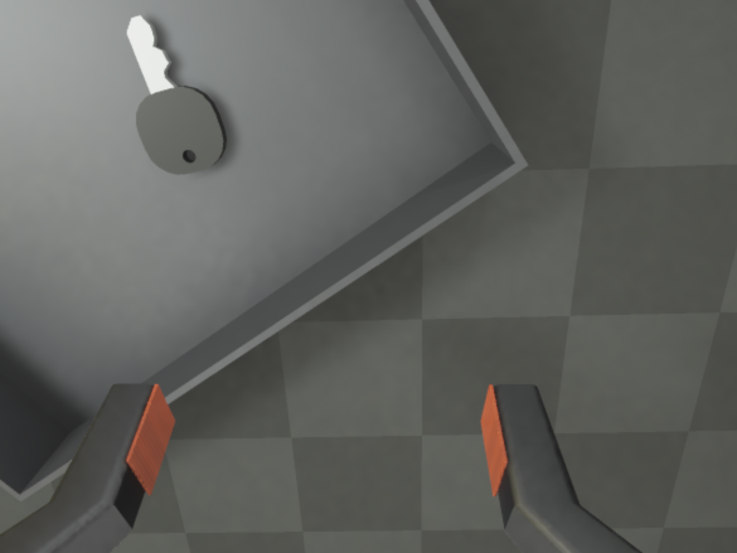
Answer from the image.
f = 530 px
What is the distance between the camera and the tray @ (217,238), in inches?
6.8 inches
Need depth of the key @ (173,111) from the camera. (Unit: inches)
6.1 inches
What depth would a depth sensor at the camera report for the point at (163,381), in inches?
7.0 inches
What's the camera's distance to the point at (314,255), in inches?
6.9 inches
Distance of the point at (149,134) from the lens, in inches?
6.2 inches
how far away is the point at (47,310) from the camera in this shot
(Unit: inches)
7.3 inches
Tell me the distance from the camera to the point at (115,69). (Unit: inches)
6.1 inches
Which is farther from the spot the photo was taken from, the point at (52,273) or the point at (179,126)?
the point at (52,273)
